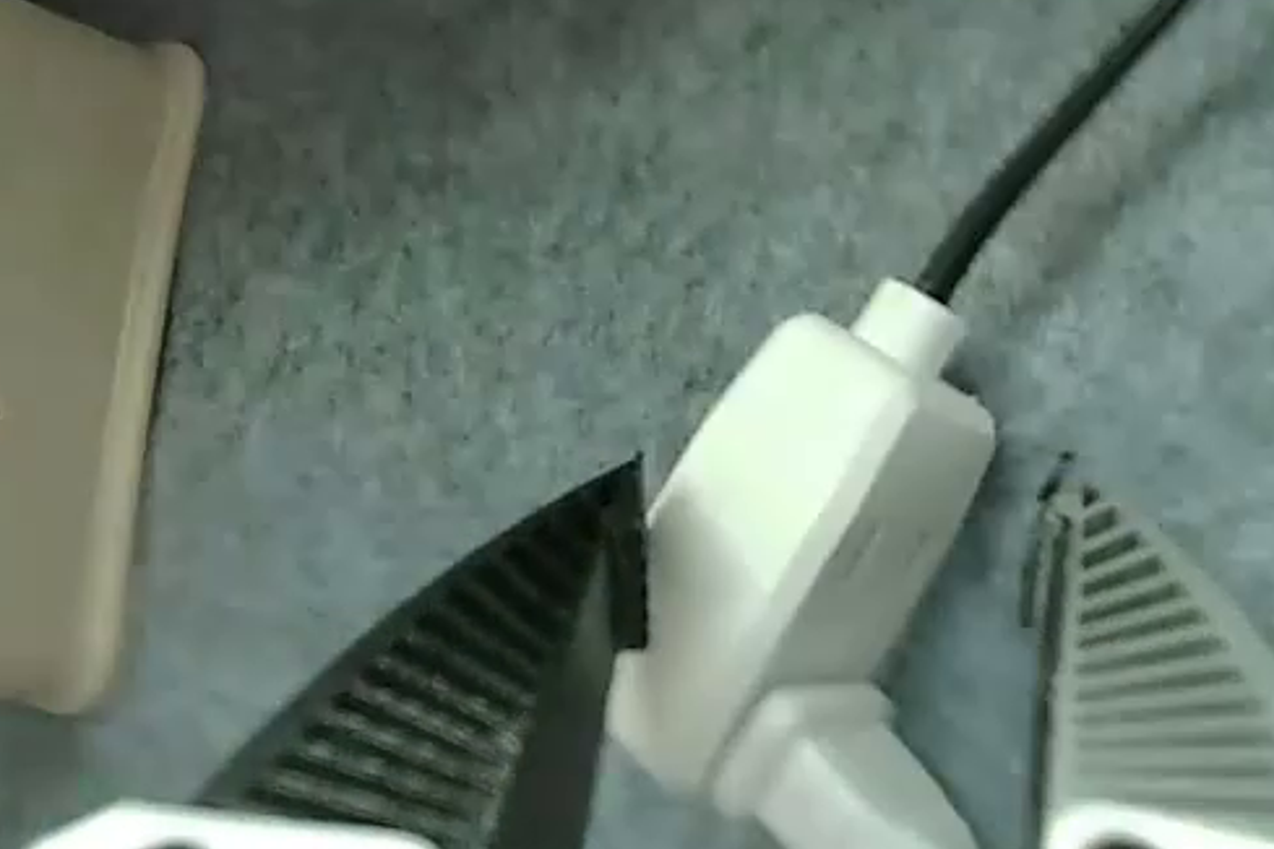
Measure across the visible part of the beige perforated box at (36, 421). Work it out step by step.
Actual size ≈ 13.3 cm
Edges: (36, 9), (36, 701)
Size in pixels = 701 − 9 = 692 px
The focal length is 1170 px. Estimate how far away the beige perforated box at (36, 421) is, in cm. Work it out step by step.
Distance = focal length × actual size / size in pixels = 1170 × 13.3 / 692 = 22.5 cm
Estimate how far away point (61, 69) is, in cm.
23.0
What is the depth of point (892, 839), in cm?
11.7
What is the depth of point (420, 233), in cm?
20.3
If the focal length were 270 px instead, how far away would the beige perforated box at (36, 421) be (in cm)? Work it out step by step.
Distance = focal length × actual size / size in pixels = 270 × 13.3 / 692 = 5.2 cm
